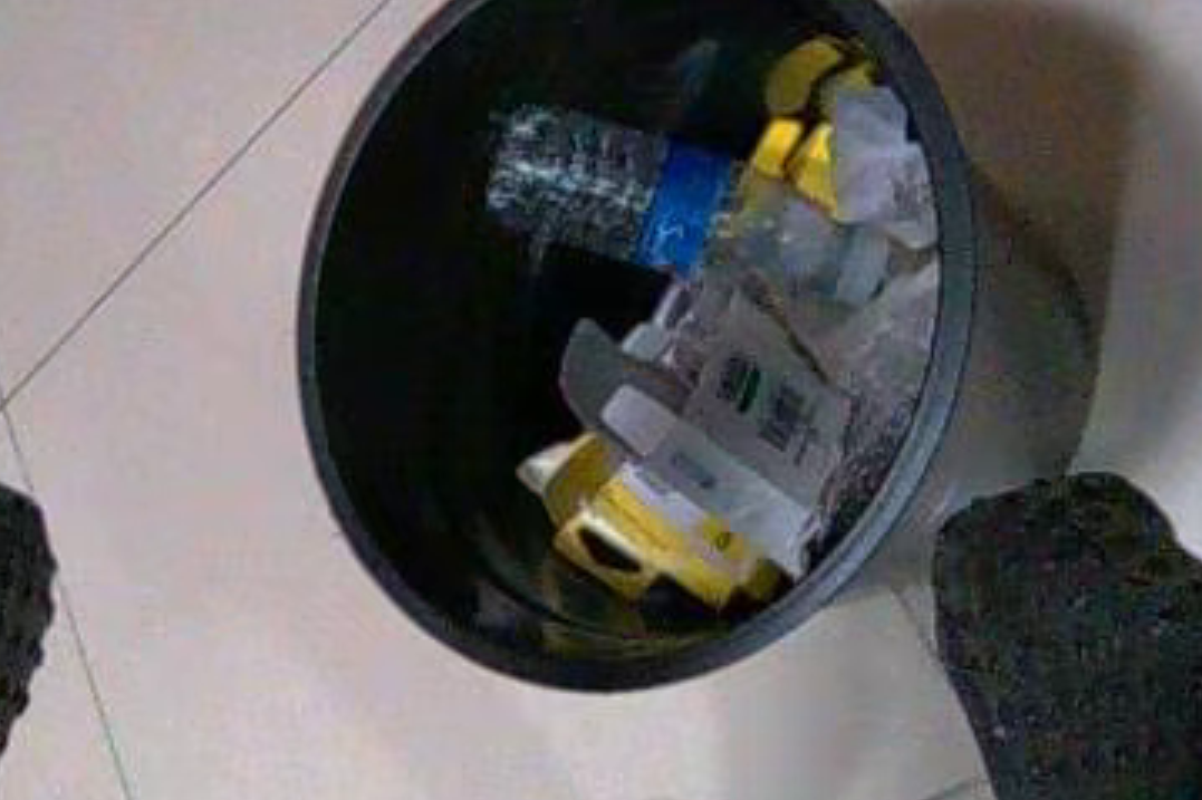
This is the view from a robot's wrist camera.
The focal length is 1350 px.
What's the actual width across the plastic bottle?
50 mm
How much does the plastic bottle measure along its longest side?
155 mm
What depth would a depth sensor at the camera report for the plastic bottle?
530 mm
